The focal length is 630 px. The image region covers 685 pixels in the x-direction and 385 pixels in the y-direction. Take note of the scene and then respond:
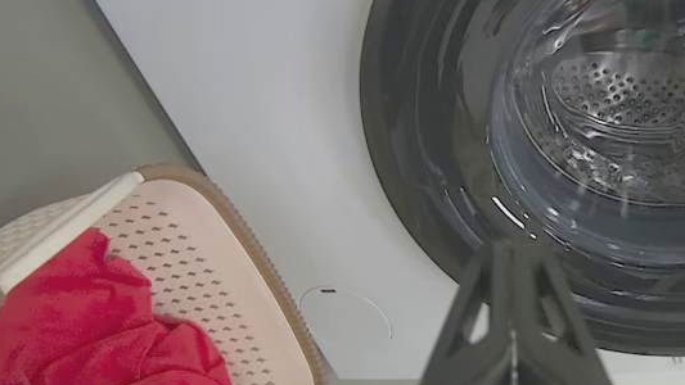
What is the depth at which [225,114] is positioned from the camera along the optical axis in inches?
26.19

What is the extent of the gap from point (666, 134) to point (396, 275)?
1.065 ft

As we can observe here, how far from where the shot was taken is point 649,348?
59.1 cm

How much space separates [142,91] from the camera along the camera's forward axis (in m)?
0.706

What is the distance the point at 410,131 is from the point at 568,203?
6.95 inches

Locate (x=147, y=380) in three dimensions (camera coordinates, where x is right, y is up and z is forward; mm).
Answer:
(-153, -152, 564)

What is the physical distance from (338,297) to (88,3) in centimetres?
38.4

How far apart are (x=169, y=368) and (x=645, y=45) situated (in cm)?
48.7

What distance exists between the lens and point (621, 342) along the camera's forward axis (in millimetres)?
601

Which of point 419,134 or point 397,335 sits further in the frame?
point 397,335

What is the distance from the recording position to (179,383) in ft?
1.885

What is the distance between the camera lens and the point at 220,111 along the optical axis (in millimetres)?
664

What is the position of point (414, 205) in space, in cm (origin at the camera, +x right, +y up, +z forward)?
(6.6, -1.2, 61.0)

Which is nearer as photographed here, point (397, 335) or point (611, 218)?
point (611, 218)

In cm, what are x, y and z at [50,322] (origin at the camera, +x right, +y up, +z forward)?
(-21.9, -10.1, 55.8)

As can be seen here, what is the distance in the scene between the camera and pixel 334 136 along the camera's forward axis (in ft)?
2.060

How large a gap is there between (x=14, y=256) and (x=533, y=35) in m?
0.393

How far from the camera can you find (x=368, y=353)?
2.649 feet

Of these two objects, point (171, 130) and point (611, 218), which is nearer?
point (611, 218)

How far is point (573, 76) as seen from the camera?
1.761 ft

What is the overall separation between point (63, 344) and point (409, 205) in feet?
0.977
